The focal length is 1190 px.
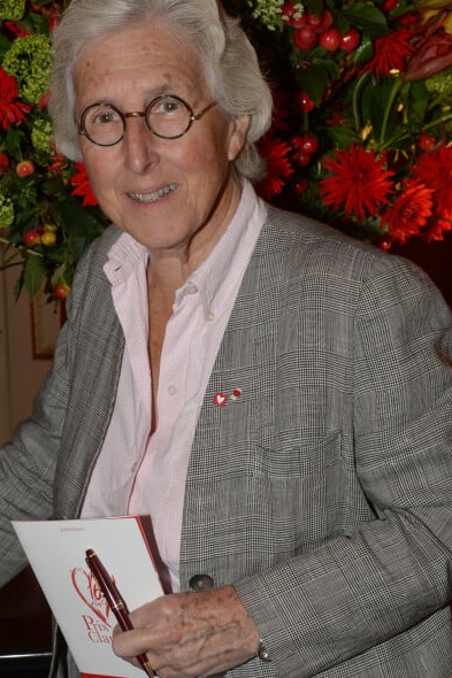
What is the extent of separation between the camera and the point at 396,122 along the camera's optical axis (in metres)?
1.82

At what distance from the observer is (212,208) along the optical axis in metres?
1.45

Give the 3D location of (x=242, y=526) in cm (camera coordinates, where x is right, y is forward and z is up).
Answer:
(2, 132, -21)

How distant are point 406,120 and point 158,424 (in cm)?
65

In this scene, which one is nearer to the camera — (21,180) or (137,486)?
(137,486)

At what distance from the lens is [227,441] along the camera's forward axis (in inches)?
53.1

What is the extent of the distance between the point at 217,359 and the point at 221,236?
177 mm

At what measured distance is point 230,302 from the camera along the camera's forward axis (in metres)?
1.43

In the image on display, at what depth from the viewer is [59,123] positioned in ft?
5.07

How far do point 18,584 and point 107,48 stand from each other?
1.01 m

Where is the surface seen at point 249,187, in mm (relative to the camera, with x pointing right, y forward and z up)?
(29, 1507, 190)

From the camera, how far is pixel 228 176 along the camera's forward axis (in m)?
1.48

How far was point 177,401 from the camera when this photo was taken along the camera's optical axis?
144 cm

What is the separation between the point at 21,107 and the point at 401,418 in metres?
0.73

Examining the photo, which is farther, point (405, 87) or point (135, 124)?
point (405, 87)

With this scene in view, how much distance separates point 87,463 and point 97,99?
17.7 inches

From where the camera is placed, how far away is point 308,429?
1.31m

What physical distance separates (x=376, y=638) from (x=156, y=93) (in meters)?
0.67

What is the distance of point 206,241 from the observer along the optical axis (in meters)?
1.49

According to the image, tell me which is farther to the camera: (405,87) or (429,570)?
(405,87)

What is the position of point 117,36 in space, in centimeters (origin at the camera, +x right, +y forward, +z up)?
(-13, 141, 36)
